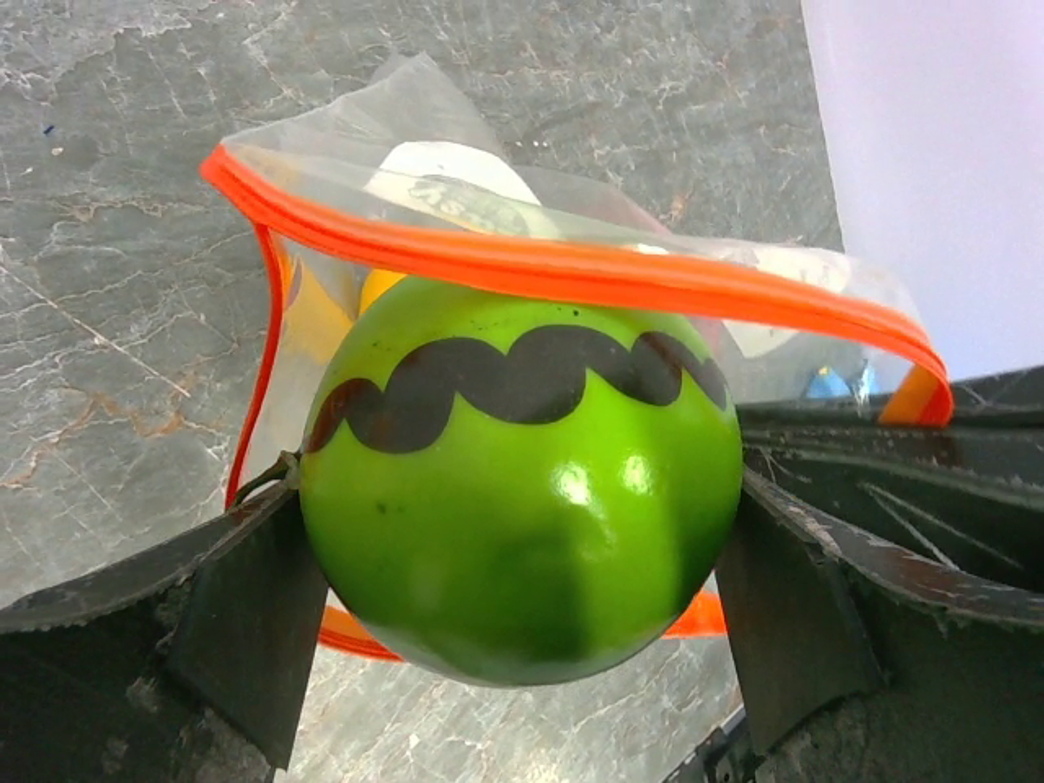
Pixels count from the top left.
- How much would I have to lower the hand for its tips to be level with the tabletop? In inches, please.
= 6.2
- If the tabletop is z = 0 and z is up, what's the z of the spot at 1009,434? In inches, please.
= 9.5
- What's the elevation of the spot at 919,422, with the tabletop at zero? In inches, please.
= 8.9
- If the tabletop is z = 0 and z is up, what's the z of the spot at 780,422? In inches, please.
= 7.9
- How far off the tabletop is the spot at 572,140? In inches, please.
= 0.0
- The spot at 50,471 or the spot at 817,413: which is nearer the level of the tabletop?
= spot at 50,471
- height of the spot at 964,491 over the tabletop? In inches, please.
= 9.3
